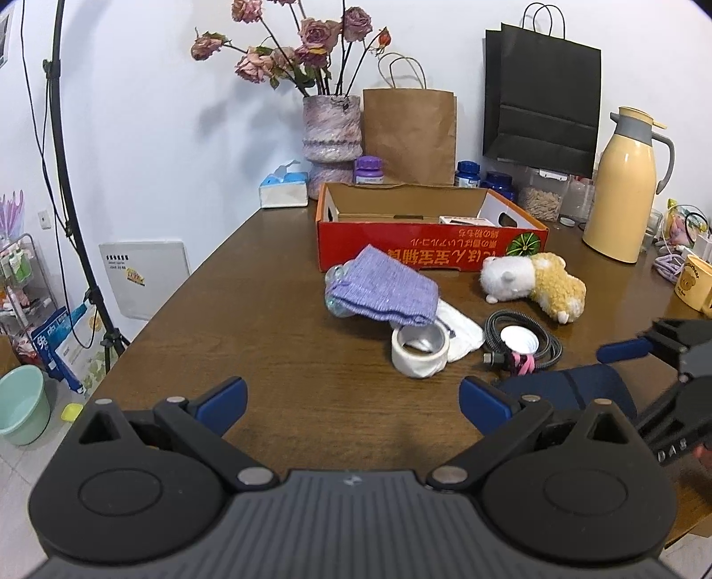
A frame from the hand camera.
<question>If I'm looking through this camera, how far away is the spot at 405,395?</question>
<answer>264 mm</answer>
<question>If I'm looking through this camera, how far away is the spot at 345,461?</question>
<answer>210 mm</answer>
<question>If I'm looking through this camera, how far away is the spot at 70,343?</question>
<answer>961 mm</answer>
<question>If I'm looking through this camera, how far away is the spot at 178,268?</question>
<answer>998 mm</answer>
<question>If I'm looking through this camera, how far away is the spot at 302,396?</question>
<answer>261 mm</answer>
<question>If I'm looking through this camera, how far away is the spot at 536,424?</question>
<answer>77 mm</answer>
